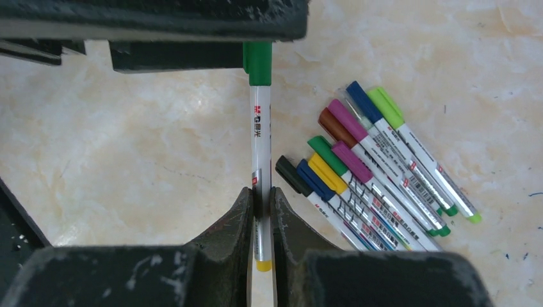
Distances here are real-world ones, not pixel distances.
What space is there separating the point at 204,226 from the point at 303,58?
0.18 metres

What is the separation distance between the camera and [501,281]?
226 millimetres

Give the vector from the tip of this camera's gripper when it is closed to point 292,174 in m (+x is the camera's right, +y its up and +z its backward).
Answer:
(0.022, 0.004, -0.093)

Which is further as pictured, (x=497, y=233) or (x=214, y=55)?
(x=497, y=233)

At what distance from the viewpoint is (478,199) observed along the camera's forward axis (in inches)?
9.18

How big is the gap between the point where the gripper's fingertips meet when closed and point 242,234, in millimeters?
63

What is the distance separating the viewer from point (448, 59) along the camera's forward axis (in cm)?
24.5

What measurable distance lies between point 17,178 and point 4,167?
2.0cm

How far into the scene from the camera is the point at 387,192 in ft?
0.76

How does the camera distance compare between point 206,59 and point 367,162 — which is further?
point 367,162

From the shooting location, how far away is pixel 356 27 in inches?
10.10

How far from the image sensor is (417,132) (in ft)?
0.80

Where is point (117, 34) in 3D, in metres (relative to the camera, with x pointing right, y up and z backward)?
(-0.035, 0.028, -0.063)

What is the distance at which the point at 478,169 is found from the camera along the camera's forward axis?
0.771ft

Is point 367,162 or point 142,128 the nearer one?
point 367,162

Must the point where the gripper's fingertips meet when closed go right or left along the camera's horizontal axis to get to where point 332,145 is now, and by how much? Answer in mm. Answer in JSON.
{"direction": "right", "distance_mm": 58}

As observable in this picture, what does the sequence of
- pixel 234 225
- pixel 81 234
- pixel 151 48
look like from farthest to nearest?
pixel 81 234 → pixel 151 48 → pixel 234 225

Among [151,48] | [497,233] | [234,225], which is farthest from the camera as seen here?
[497,233]

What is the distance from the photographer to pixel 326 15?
0.855 ft

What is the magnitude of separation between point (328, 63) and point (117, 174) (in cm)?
23.0

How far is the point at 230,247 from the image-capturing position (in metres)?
0.07

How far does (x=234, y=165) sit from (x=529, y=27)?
288mm

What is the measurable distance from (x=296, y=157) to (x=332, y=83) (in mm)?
75

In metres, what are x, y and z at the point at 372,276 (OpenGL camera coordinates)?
(0.012, -0.014, -0.032)

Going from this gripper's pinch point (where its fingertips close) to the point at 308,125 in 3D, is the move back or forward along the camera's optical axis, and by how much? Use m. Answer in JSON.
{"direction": "forward", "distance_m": 0.105}

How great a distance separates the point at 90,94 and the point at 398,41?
30.6cm

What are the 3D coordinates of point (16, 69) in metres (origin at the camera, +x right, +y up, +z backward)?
(-0.273, 0.092, -0.293)
